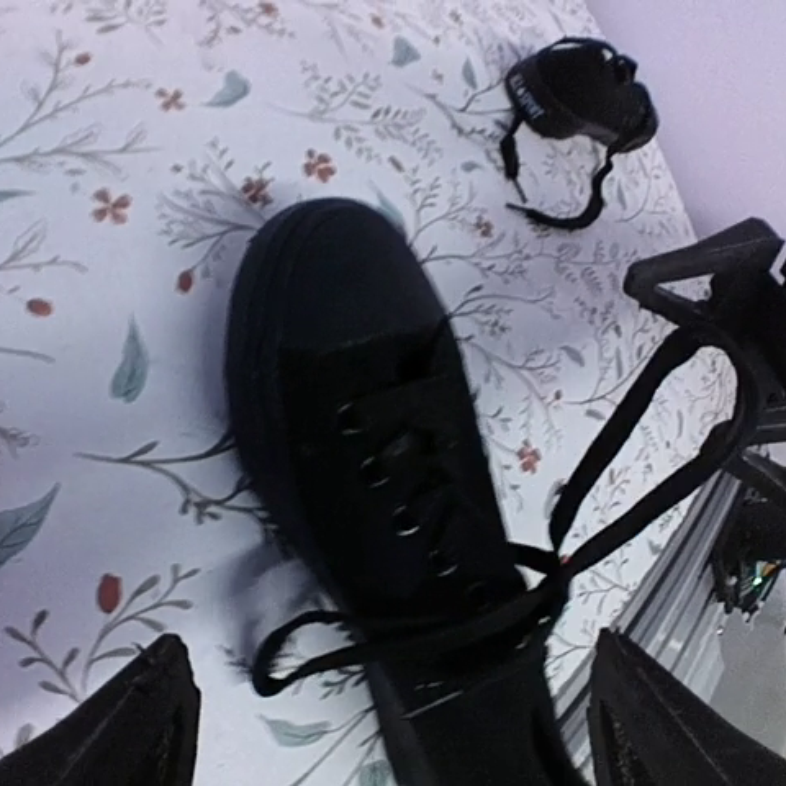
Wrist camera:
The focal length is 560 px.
Vertical direction in the photo, the floral cloth at pixel (x=85, y=156) to the shoe at pixel (x=351, y=397): down.
The direction the floral cloth at pixel (x=85, y=156) must move sideways to be horizontally centred in the image is right.
The side of the image the floral cloth at pixel (x=85, y=156) must move toward to reach the shoe at pixel (x=351, y=397) is the right.
